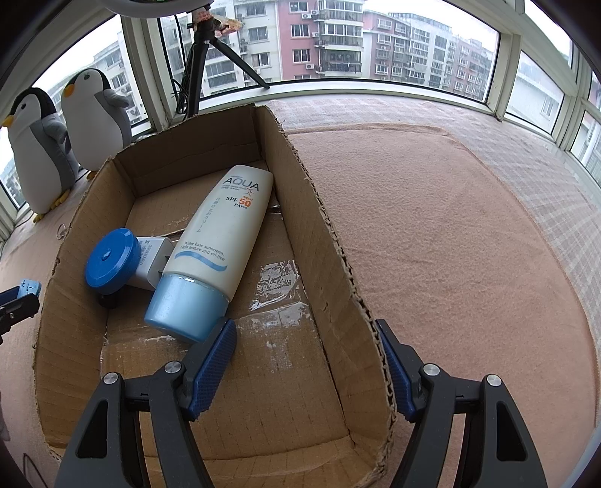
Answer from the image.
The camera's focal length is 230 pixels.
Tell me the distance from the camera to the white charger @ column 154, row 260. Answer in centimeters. 12.7
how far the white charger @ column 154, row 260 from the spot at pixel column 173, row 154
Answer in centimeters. 12.1
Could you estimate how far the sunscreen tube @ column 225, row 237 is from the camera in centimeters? 12.8
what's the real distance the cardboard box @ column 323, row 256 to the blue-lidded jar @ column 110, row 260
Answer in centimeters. 13.2
